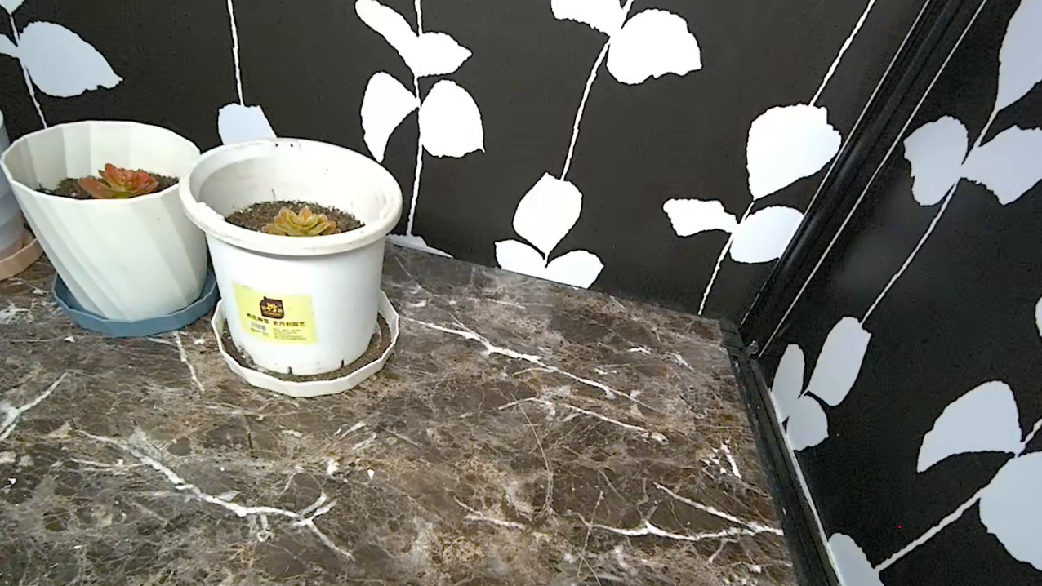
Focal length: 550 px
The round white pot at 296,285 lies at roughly 16.7 inches from the camera.
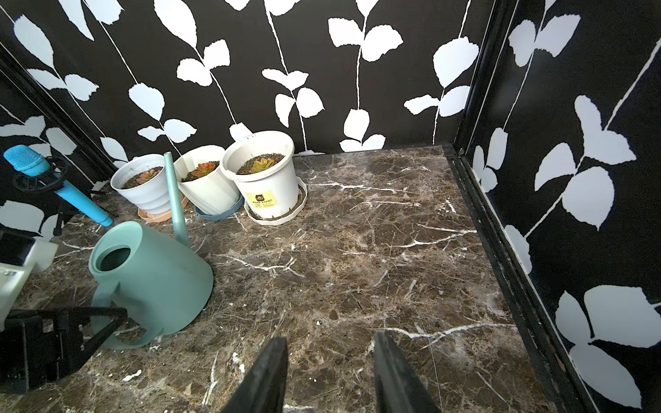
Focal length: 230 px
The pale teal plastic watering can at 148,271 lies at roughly 14.0 inches from the camera.
